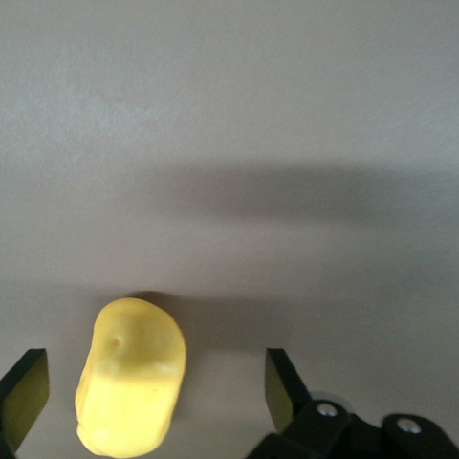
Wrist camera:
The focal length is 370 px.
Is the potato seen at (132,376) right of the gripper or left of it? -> left
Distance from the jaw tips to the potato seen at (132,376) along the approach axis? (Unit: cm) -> 1.8 cm
